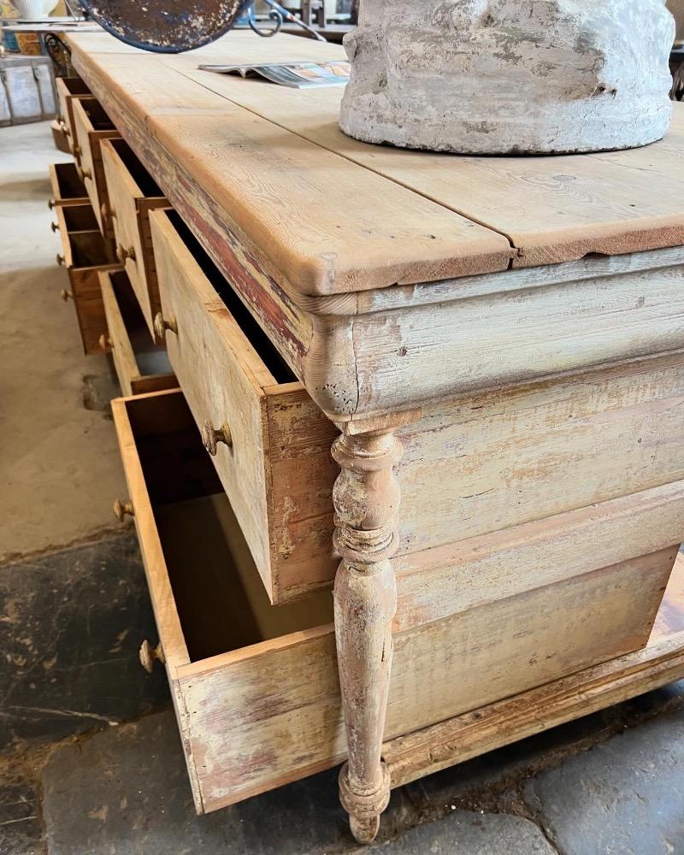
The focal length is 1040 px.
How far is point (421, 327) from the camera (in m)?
1.141
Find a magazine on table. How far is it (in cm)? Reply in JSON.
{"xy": [291, 73], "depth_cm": 243.1}
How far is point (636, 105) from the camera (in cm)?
148.2
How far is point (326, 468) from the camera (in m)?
1.347
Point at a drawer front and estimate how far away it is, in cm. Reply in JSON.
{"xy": [218, 383], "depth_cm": 150.2}
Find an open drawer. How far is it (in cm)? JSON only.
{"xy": [249, 415], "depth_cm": 133.0}
